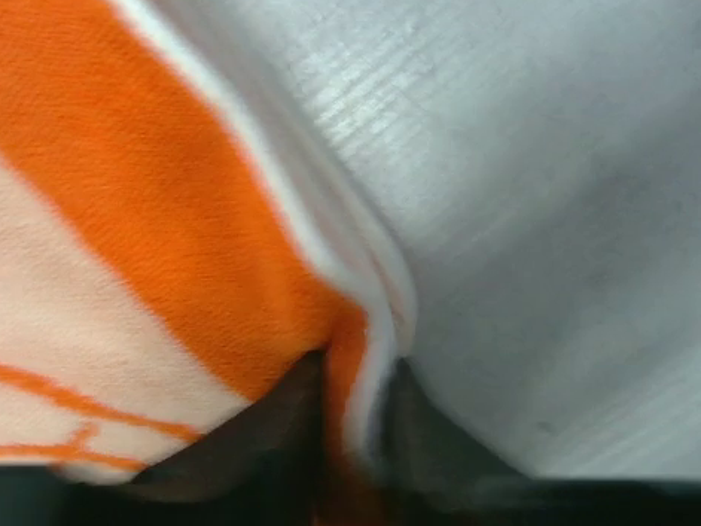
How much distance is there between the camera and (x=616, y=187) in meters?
0.131

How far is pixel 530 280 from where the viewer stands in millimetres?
140

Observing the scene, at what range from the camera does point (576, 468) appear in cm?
14.8

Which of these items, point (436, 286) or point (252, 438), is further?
point (436, 286)

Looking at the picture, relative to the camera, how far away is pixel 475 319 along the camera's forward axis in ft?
0.473

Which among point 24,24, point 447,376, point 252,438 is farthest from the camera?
point 447,376

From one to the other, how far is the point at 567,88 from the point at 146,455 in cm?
13.6

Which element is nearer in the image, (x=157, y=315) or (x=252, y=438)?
(x=252, y=438)

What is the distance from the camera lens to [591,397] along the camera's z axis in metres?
0.143

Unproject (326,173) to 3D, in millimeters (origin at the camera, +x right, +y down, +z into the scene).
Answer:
(-5, -21, 141)

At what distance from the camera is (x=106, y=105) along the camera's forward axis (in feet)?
0.421

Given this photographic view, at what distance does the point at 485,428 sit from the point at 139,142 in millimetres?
109

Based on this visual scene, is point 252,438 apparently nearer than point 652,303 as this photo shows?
Yes

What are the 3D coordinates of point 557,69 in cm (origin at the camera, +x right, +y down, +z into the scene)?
(4.5, -4.2, 12.8)

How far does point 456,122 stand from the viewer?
13.5 centimetres

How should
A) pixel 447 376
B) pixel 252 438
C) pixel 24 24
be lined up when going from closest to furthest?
pixel 252 438
pixel 24 24
pixel 447 376

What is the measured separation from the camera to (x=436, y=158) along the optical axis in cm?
13.8

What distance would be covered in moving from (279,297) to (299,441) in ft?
0.158

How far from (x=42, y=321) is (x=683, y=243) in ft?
0.504

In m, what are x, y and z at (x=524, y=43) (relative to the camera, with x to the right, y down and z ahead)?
(0.038, -0.048, 0.129)

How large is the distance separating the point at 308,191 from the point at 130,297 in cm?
4.9

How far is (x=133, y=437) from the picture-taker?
0.493ft

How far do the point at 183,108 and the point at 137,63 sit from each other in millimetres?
13
